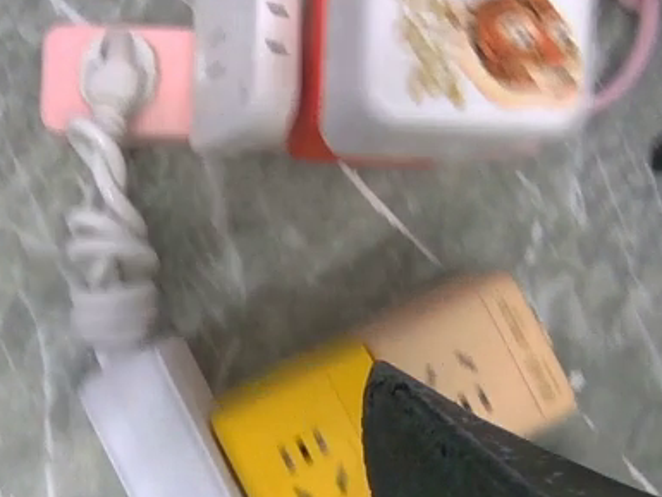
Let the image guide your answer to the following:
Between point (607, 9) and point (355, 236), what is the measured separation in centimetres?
15.3

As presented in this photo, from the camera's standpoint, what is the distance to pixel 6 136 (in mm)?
301

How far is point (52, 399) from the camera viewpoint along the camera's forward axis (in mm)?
294

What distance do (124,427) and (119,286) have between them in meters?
0.055

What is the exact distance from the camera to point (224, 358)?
0.311m

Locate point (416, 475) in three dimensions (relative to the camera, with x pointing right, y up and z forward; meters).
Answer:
(0.013, -0.035, 0.117)

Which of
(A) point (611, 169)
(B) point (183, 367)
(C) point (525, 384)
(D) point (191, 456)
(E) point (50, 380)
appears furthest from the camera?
(A) point (611, 169)

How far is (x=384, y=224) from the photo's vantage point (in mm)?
332

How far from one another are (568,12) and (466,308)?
0.362 feet

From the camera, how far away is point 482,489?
9.4cm

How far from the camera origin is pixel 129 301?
25.3cm

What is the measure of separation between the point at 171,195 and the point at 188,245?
2.3 centimetres

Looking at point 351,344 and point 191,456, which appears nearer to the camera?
point 191,456

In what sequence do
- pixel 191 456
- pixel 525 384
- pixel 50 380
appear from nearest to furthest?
pixel 191 456 → pixel 525 384 → pixel 50 380

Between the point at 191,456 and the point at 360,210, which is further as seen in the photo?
the point at 360,210

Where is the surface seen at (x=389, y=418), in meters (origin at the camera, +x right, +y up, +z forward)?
(0.009, -0.029, 0.131)

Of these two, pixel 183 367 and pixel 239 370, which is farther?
pixel 239 370

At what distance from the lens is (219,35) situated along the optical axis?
0.269 meters

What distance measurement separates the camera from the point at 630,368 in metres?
0.348

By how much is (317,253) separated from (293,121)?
0.083 m

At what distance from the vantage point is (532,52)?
19.2 centimetres

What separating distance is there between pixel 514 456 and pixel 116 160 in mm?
198

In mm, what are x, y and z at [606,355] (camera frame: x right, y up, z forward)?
(115, -47, 346)
